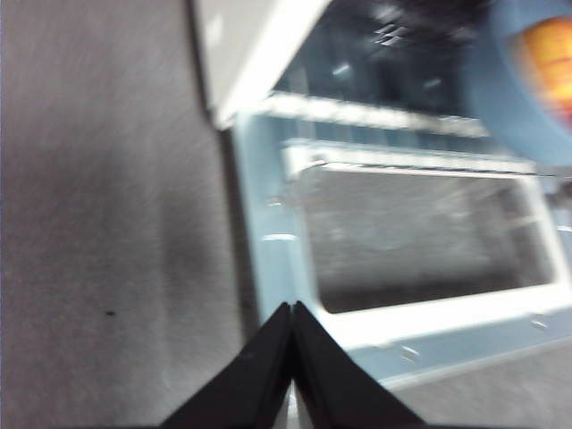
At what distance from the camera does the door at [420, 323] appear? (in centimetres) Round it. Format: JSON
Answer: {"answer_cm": 25}
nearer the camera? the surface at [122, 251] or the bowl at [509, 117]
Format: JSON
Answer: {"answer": "surface at [122, 251]"}
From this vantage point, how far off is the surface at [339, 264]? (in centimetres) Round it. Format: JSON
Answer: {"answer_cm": 29}
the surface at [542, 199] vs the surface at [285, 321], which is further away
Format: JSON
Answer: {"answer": "surface at [542, 199]"}
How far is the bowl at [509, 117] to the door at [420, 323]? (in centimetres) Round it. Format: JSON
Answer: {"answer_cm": 15}
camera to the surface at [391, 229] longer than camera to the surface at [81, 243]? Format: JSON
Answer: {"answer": true}
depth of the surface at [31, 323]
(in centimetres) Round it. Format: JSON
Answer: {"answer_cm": 20}
